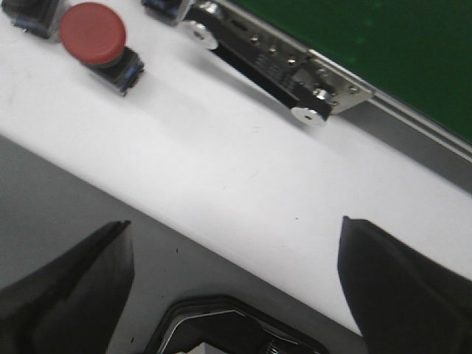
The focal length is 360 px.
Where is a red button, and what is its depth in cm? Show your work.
Position in the image: (92, 32)
Edges: (60, 33), (125, 33)
Size in pixels = 125 - 60 = 65 px
Real size: about 3.7 cm
Depth = focal length * real size / size in pixels = 360 * 3.7 / 65 = 20.5 cm
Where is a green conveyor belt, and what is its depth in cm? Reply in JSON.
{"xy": [408, 48], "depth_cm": 24.7}
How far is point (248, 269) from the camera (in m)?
0.290
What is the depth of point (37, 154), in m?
0.276
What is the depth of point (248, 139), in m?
0.297
